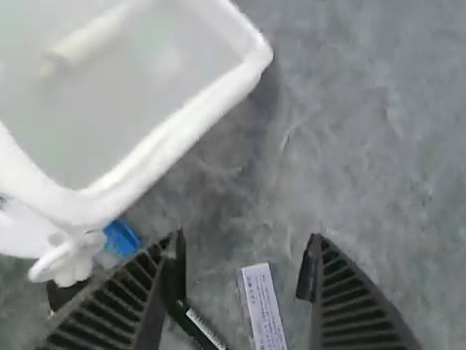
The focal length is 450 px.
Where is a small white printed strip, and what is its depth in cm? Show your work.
Pixel: (263, 323)
Endpoints: (249, 328), (281, 321)
Size in pixels = √((281 − 249)² + (328 − 321)²) = 33 px
Real size ≈ 1.9 cm
Distance = focal length × real size / size in pixels = 450 × 1.9 / 33 = 25.9 cm
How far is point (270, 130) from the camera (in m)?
0.287
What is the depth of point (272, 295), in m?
0.253
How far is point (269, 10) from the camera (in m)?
0.320
